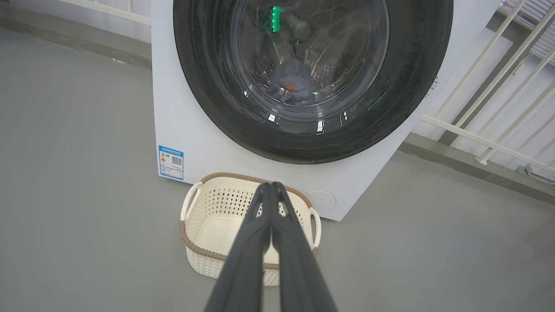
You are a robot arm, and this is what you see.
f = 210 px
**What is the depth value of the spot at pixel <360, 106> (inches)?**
17.0

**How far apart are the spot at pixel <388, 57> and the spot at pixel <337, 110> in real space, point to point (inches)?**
5.4

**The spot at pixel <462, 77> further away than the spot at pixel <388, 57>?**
yes

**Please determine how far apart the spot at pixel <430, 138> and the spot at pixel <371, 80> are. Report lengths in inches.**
53.8

